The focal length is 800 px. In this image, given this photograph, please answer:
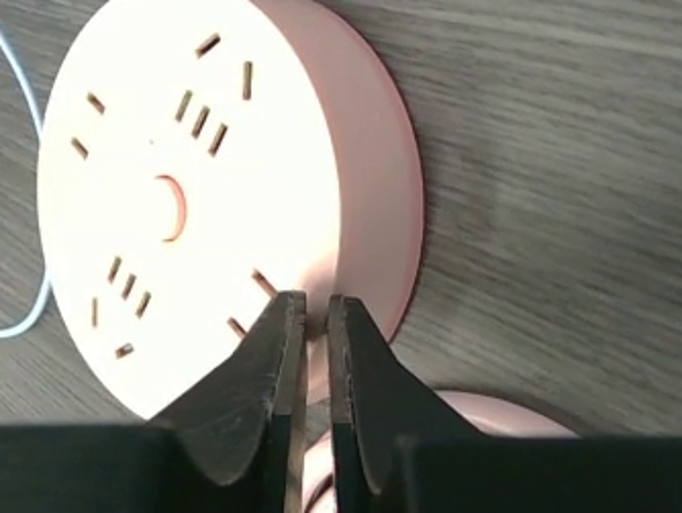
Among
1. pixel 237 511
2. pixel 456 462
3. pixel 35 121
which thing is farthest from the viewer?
pixel 35 121

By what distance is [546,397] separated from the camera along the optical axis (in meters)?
0.15

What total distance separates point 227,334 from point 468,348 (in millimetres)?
49

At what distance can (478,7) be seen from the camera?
0.504 feet

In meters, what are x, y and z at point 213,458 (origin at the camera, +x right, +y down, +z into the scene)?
(-0.011, 0.018, 0.073)

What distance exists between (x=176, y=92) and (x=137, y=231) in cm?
3.3

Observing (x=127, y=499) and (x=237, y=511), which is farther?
(x=237, y=511)

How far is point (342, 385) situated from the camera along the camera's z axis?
0.10 metres

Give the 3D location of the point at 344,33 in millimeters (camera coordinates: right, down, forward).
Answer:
(1, -46, 162)

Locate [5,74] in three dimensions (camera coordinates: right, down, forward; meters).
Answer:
(-0.115, -0.062, 0.270)

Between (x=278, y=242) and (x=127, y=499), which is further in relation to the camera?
(x=278, y=242)

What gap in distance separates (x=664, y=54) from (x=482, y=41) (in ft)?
0.12

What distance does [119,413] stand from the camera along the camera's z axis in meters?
0.25

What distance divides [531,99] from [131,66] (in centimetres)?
8.5

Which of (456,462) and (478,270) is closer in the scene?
(456,462)

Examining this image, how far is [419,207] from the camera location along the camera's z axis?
165 mm

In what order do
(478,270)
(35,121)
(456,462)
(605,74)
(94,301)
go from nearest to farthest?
(456,462)
(605,74)
(478,270)
(94,301)
(35,121)

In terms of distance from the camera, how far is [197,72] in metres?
0.16

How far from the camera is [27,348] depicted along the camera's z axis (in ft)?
0.91

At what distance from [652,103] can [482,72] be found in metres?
0.03

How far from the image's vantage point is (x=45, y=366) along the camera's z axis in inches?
10.68

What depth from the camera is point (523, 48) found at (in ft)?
0.49

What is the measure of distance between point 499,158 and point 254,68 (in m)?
0.05
